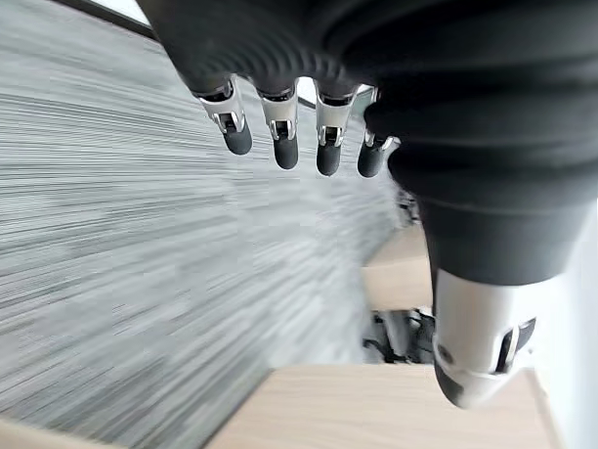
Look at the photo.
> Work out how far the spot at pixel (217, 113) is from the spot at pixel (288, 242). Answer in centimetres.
127.5cm
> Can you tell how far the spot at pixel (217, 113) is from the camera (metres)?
0.145m
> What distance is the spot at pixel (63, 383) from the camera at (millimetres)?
590mm
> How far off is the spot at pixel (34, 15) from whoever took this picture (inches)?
28.7in
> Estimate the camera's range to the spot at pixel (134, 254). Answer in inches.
30.7in
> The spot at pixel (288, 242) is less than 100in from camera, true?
Yep
